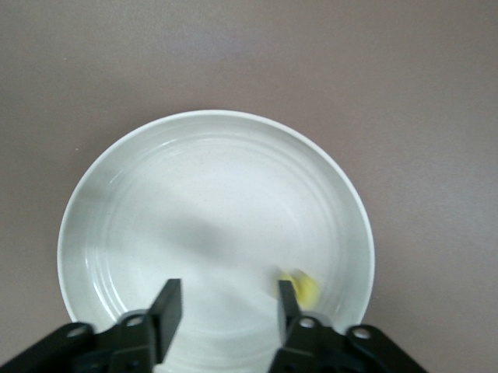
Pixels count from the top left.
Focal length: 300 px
From the camera's view, which way would the yellow letter have to be slid to move it toward the gripper, right or left? Answer: left
If something struck the beige plate located at column 156, row 155 on its left as seen in the photo, would the beige plate located at column 156, row 155 move toward the middle or the edge of the frame? Answer: the middle
Which vertical edge of the frame is the closest one to the beige plate located at column 156, row 155, left or right? Answer: left
